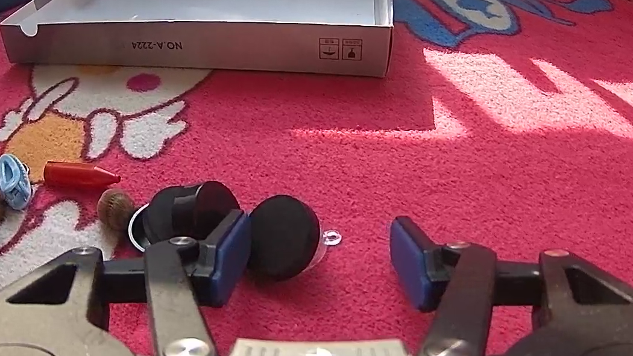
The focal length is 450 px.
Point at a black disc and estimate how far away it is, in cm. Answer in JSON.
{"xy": [283, 223], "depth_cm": 16.4}
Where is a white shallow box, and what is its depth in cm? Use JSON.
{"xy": [293, 6], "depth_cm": 37.5}
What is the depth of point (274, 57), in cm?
27.9
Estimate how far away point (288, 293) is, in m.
0.157
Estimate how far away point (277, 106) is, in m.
0.257
